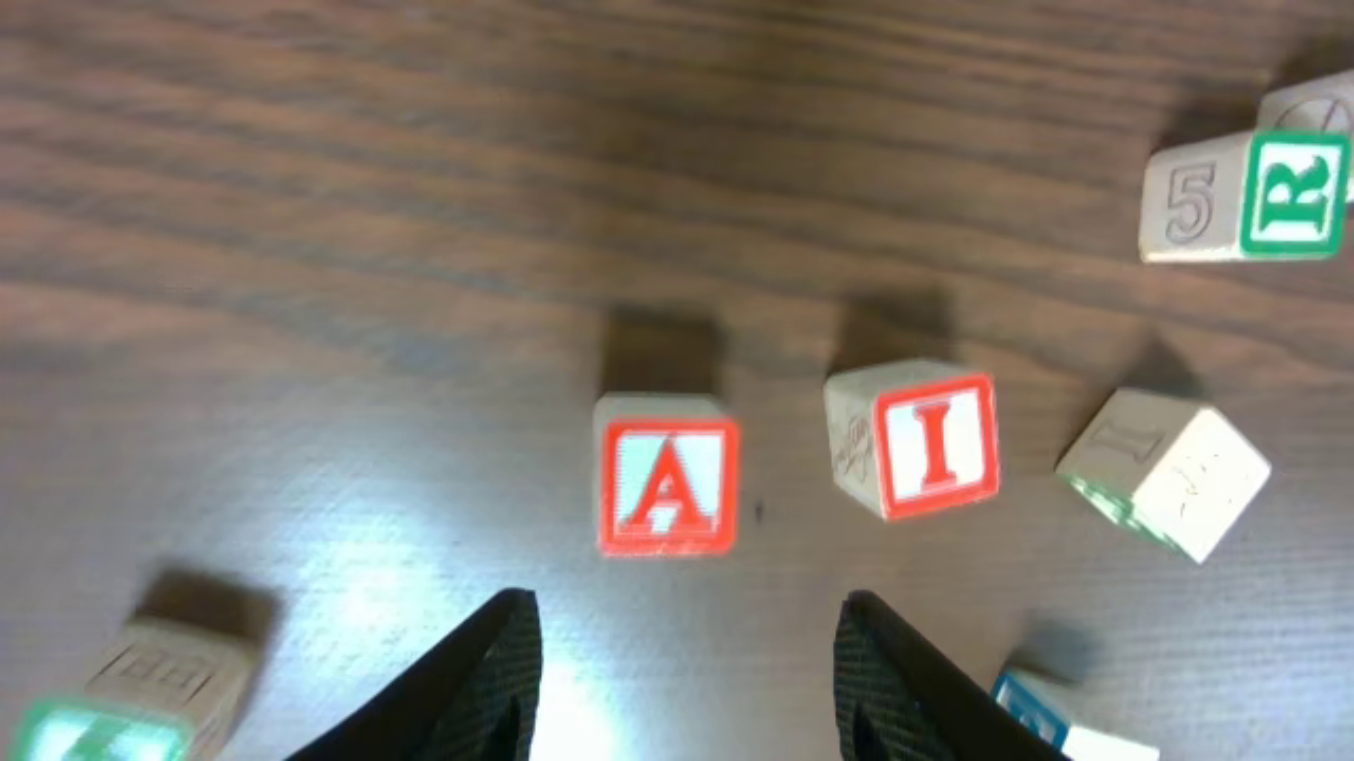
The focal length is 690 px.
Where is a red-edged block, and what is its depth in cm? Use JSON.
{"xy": [669, 455], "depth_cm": 14.6}
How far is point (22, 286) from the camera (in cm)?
14.8
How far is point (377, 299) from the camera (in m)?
0.161
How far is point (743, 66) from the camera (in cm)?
16.8
